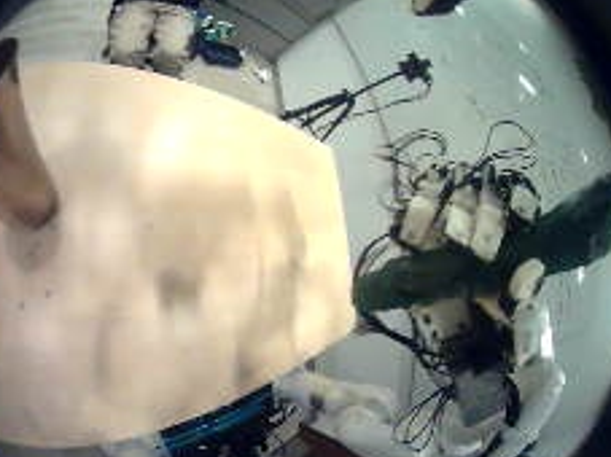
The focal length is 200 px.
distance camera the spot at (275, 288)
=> ~487 mm
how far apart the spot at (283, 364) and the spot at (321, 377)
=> ~116 mm
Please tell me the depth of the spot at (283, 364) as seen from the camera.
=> ~458 mm
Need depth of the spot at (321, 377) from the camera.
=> ~468 mm
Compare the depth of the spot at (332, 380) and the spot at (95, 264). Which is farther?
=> The spot at (332, 380)
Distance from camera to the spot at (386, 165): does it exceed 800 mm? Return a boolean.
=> True
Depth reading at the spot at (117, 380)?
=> ~175 mm
